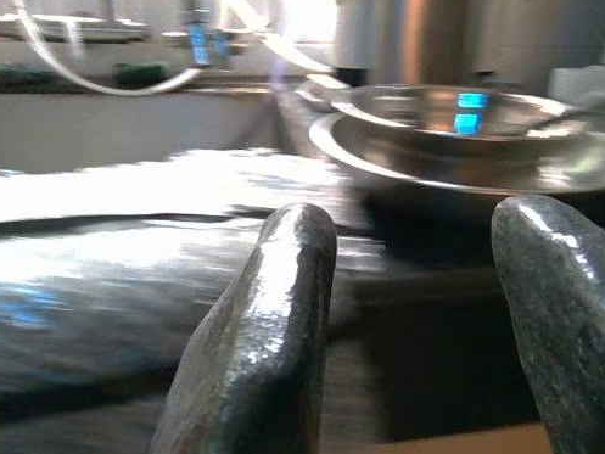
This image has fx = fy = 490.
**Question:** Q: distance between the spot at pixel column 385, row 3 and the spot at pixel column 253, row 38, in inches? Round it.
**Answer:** They're about 6 in apart.

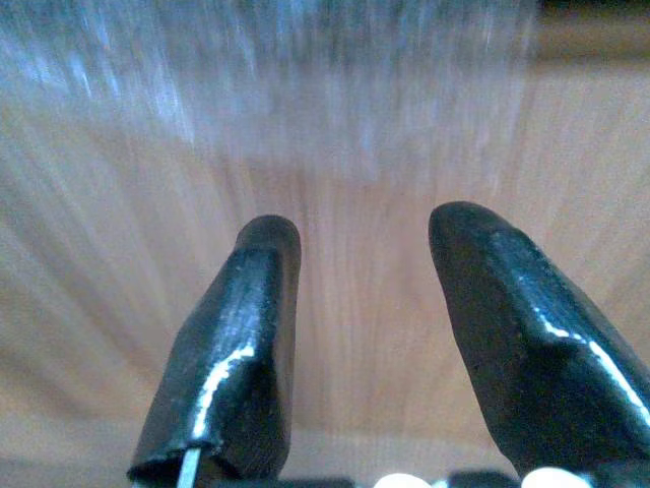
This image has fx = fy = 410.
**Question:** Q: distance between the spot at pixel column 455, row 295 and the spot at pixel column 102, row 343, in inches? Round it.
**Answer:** They're about 13 in apart.

